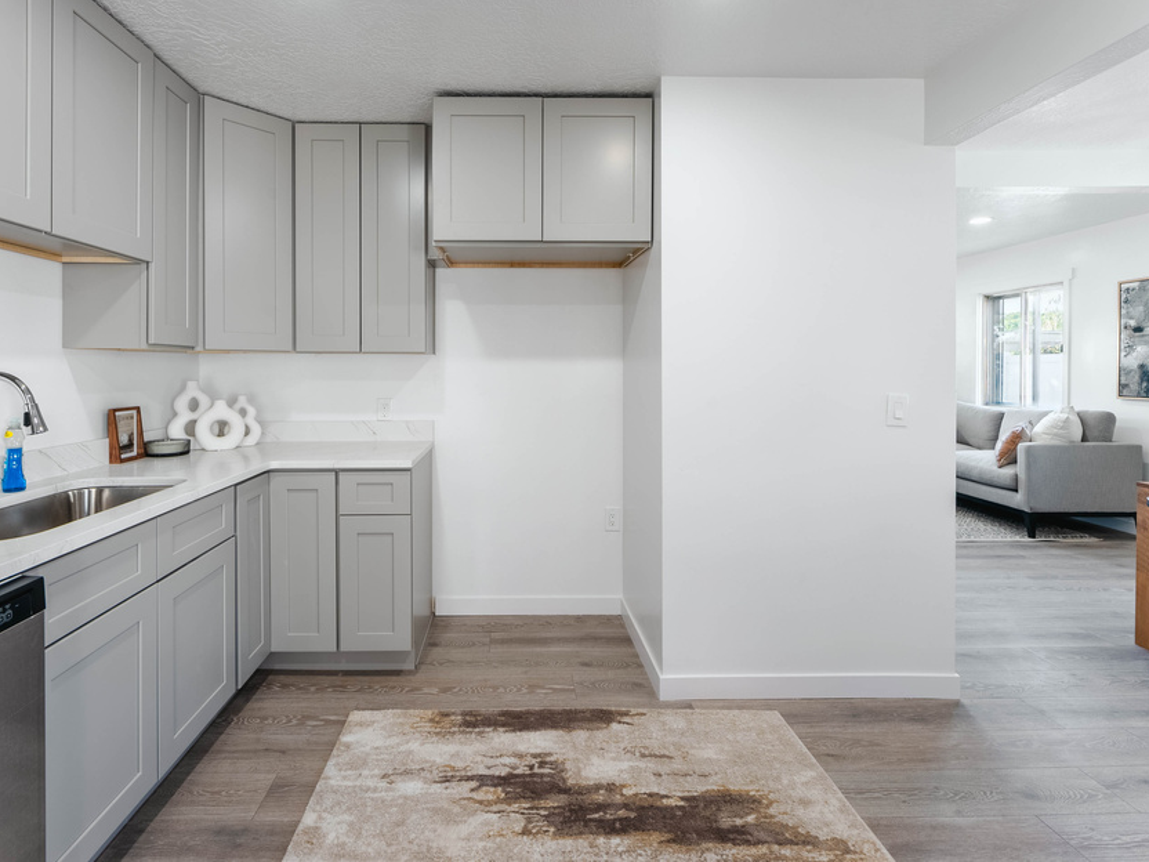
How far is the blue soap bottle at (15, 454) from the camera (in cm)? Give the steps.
Endpoints: (14, 423), (13, 492)
True size ≈ 20.4 cm
Apparent size = √((14 − 13)² + (492 − 423)²) = 69 px
Focal length ≈ 640 px
Distance from the camera = focal length × true size / apparent size = 640 × 20.4 / 69 = 189.2 cm
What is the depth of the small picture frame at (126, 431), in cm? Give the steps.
Endpoints: (123, 407), (127, 461)
True size ≈ 21.8 cm
Apparent size = √((127 − 123)² + (461 − 407)²) = 54 px
Distance from the camera = focal length × true size / apparent size = 640 × 21.8 / 54 = 258.4 cm
